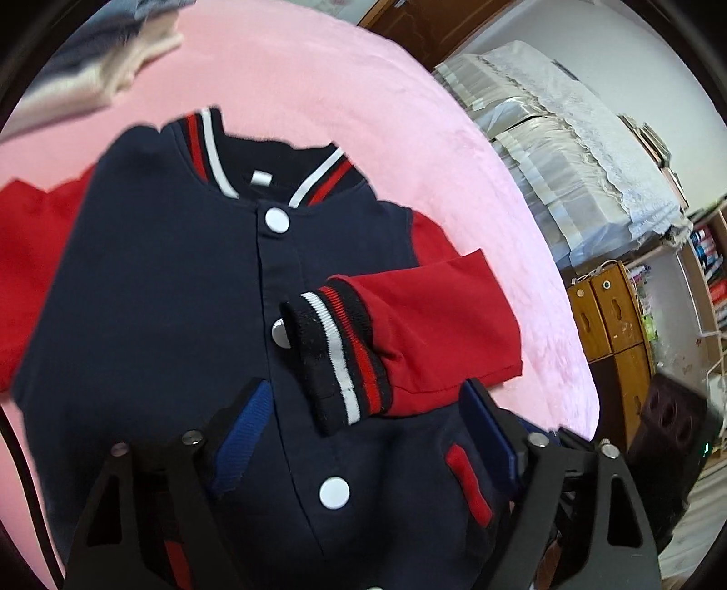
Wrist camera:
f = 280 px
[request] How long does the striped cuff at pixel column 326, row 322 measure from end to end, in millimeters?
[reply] 69 millimeters
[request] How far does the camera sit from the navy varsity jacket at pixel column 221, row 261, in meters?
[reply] 0.130 meters
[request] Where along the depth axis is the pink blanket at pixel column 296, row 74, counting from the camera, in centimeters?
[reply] 27.0 centimeters
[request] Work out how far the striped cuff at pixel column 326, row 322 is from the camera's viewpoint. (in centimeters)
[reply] 13.4 centimeters
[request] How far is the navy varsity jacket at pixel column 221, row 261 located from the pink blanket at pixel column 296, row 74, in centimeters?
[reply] 32.2 centimeters
